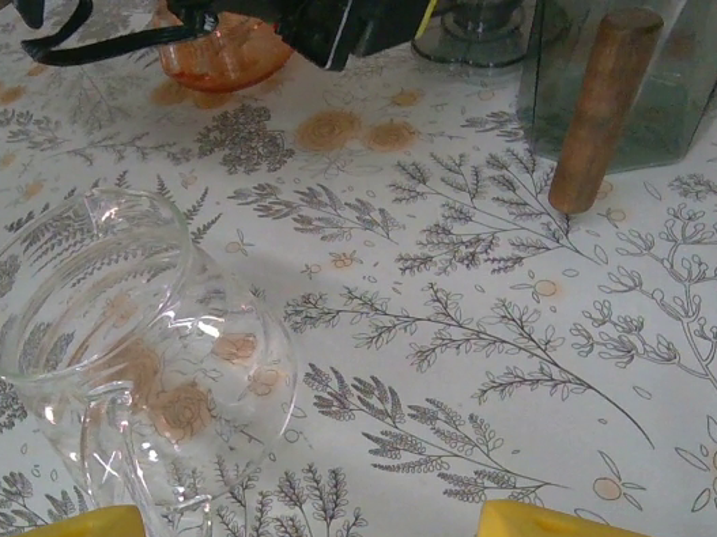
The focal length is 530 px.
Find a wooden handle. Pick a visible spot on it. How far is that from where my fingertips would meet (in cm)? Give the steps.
Where the fingertips would meet: at (311, 528), depth ≈ 9.3 cm
Wooden handle: at (599, 102), depth ≈ 19.5 cm
Forward = object depth - fingertip depth = 19.5 - 9.3 = 10.2 cm
Right of the fingertips ≈ 10.8 cm
Down from the fingertips ≈ -11.9 cm
Straight-line distance = √(forward² + right² + down²) = √(10.2² + 10.8² + (-11.9)²) = 19.0 cm
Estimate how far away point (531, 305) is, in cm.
23.2
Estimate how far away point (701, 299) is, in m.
0.215
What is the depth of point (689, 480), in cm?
17.9
